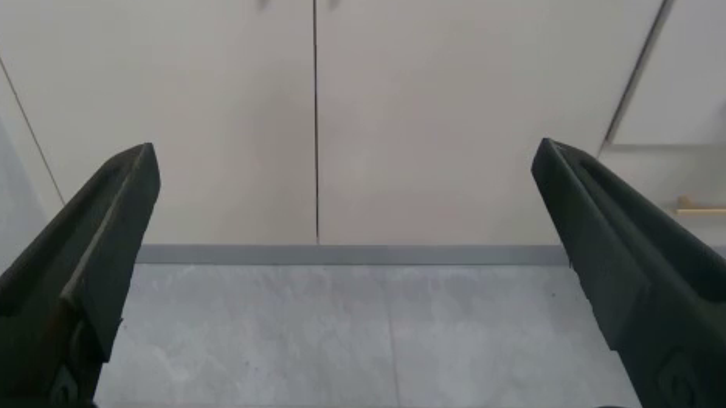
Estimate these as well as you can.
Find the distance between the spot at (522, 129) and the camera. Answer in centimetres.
73.8
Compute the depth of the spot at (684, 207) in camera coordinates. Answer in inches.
34.5
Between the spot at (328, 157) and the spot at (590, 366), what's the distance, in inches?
22.0
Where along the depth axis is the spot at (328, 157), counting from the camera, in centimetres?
74.7
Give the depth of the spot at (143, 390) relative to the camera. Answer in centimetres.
78.3
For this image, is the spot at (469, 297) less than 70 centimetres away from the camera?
no
